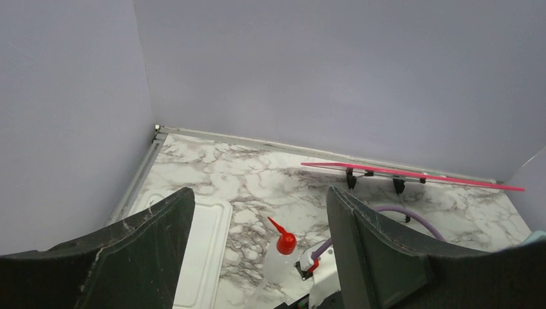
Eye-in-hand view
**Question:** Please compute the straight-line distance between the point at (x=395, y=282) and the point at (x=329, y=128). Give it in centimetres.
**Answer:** roughly 78.8 cm

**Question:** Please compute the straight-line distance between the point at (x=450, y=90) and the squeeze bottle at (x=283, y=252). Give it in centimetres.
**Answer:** roughly 60.7 cm

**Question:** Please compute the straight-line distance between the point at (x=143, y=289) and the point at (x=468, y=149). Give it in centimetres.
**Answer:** roughly 101.2 cm

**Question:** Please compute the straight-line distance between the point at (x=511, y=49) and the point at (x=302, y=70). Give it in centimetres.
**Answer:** roughly 48.7 cm

